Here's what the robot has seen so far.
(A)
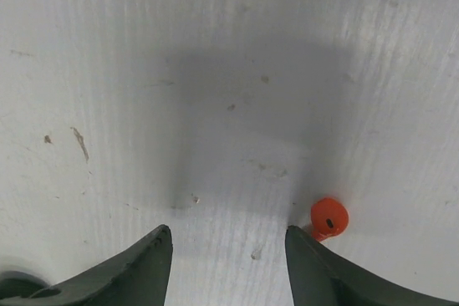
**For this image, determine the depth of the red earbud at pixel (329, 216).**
0.141 meters or so.

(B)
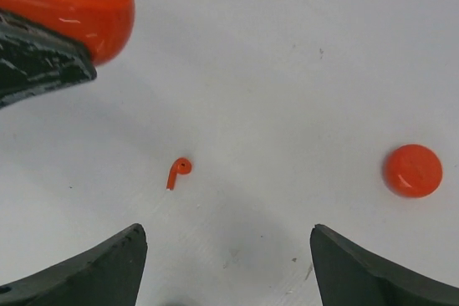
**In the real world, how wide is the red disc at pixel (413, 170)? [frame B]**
It measures about 0.050 meters.

